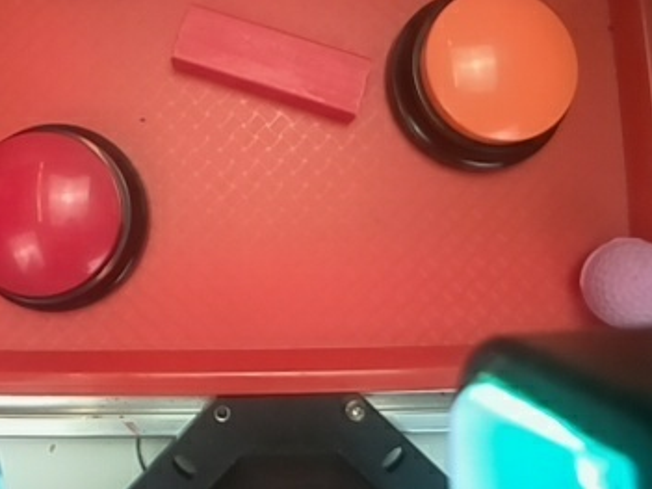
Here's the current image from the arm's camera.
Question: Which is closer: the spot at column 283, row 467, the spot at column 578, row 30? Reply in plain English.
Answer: The spot at column 283, row 467, by the look of it.

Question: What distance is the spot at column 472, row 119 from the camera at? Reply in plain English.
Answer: It's roughly 269 mm from the lens.

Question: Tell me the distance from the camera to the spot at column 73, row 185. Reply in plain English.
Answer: Maybe 239 mm.

